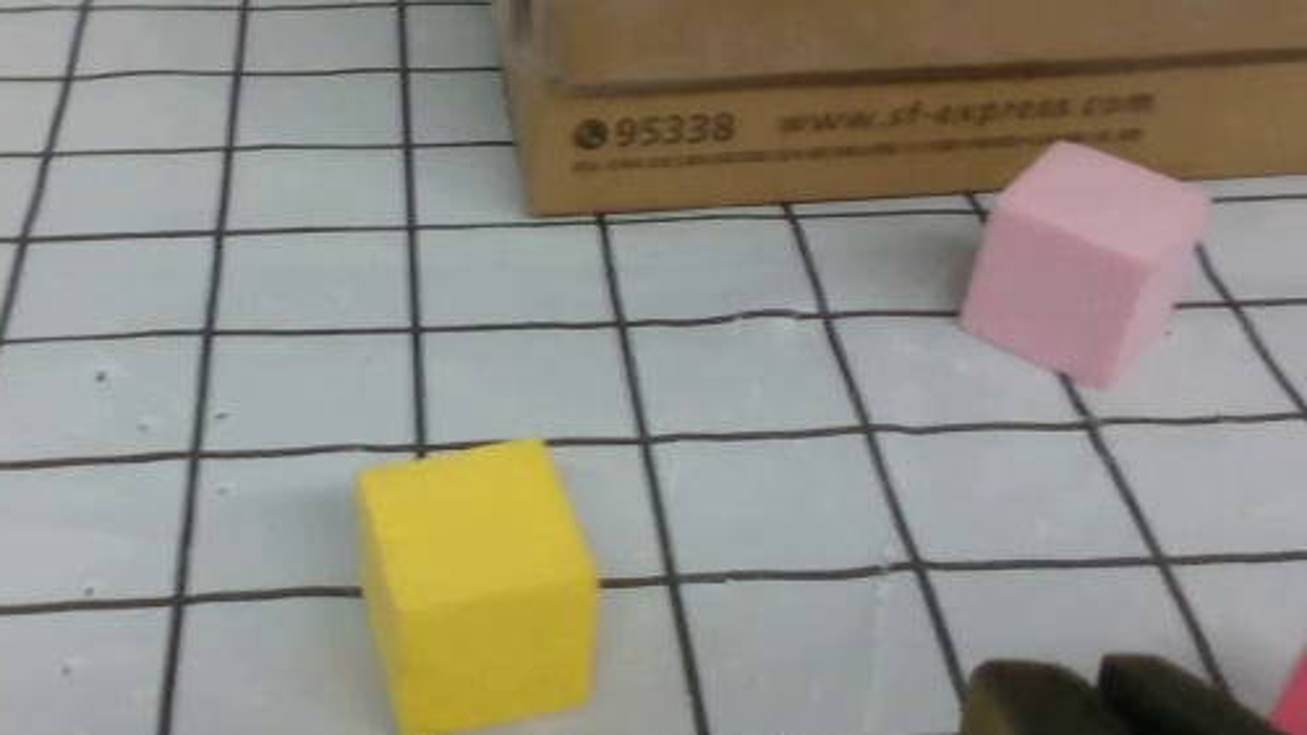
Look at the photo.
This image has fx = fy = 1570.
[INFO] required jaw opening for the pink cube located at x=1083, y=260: 5 centimeters
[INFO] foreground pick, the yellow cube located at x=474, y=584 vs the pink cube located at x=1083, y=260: the yellow cube
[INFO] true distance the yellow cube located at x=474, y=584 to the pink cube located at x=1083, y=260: 16 centimeters
